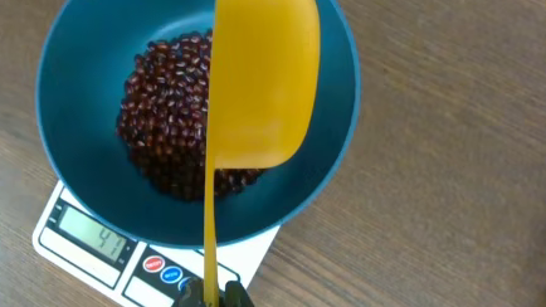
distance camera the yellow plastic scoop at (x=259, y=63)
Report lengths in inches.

4.5 inches.

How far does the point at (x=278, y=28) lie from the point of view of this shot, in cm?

11.4 centimetres.

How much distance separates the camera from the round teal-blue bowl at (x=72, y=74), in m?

0.227 metres.

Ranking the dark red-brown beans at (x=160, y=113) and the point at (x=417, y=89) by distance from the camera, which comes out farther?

The point at (x=417, y=89).

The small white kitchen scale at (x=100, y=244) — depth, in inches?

10.9 inches.

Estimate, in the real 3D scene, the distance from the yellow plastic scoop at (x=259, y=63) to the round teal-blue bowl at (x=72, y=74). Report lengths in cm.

16.3 centimetres.

